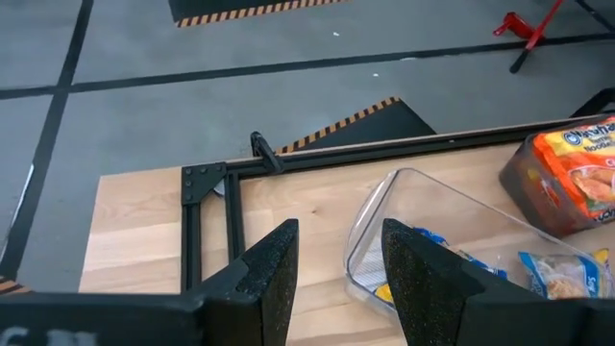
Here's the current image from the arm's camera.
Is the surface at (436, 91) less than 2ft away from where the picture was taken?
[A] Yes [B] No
B

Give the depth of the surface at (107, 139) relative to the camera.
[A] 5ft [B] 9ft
A

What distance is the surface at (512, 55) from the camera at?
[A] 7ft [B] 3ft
A

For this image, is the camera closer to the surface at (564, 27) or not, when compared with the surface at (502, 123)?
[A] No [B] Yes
A

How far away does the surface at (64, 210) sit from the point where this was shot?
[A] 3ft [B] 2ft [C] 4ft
C

